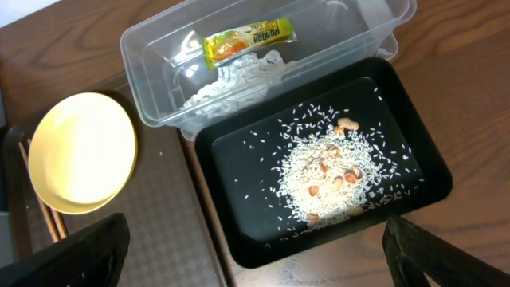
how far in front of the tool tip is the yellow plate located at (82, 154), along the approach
293 mm

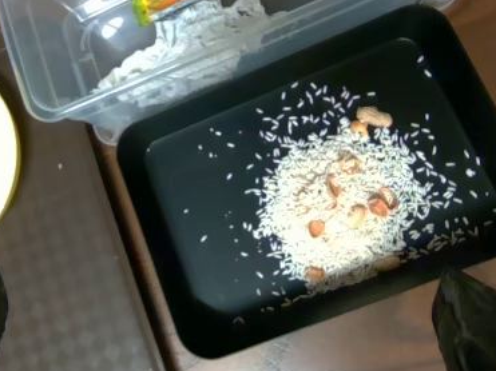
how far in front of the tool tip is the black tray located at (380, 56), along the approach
287 mm

